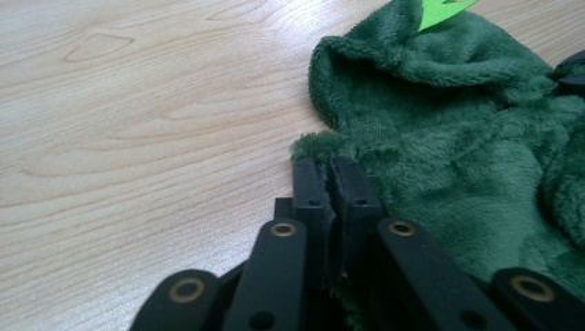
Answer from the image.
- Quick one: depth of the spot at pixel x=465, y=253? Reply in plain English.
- The spot at pixel x=465, y=253 appears at a camera distance of 8.0 cm.
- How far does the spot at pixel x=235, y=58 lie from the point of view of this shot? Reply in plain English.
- Along the camera's viewing axis, the spot at pixel x=235, y=58 is 14.2 cm out.
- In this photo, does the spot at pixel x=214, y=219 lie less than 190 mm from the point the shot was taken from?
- Yes
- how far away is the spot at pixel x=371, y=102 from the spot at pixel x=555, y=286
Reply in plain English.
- Straight-line distance, the spot at pixel x=555, y=286 to the spot at pixel x=371, y=102: 7.7 cm.
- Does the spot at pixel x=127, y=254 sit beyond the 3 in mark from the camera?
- Yes
